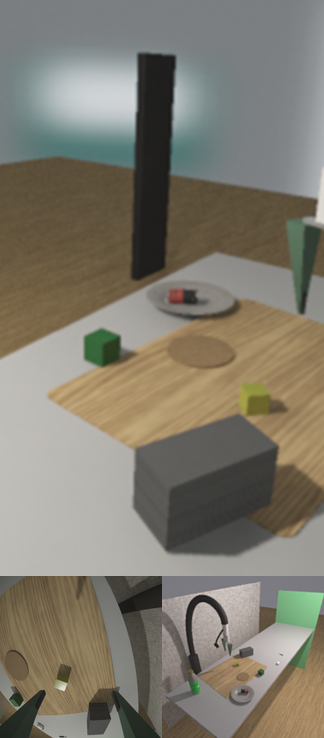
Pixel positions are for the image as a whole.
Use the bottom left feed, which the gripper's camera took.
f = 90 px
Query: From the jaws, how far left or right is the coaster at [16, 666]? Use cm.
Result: Approximately 19.5 centimetres to the left.
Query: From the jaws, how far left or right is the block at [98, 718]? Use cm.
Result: Approximately 4.4 centimetres to the right.
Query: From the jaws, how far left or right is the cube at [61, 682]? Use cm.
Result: Approximately 4.8 centimetres to the left.
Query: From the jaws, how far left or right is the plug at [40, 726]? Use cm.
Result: Approximately 21.7 centimetres to the left.
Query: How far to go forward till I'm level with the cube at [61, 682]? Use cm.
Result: Still 9.0 centimetres.
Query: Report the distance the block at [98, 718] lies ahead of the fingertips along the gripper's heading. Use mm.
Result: The block at [98, 718] is 58 millimetres ahead.
